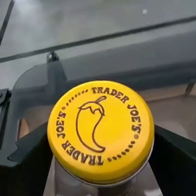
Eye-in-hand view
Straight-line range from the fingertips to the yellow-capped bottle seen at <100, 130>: 0.037 meters.
